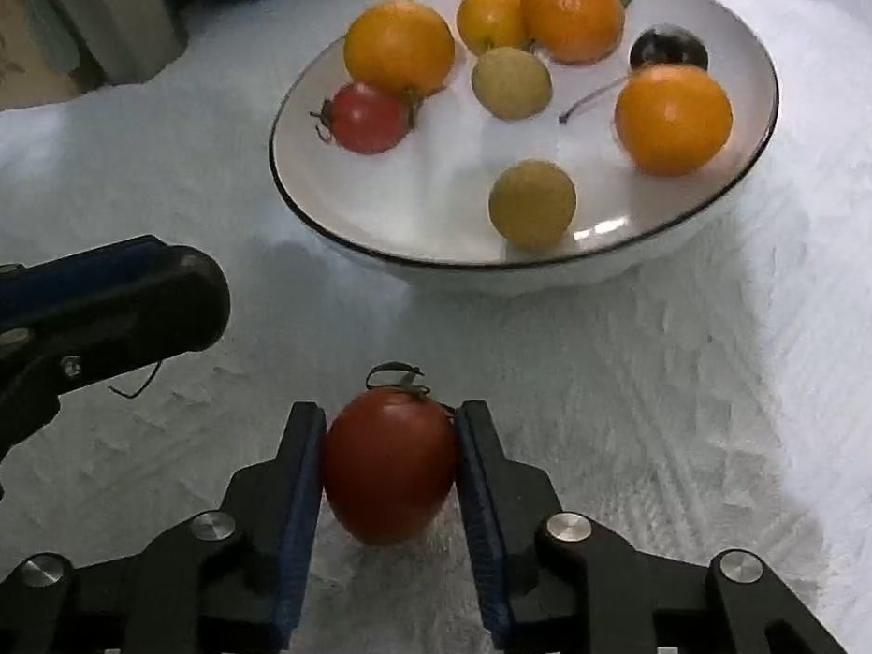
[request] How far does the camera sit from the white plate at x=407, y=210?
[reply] Around 19.0 centimetres.
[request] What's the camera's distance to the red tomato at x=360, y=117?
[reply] Around 20.1 centimetres.
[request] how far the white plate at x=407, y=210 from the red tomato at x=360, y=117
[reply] Around 4.0 centimetres.
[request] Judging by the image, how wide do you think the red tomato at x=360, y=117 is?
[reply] Around 3.2 centimetres.
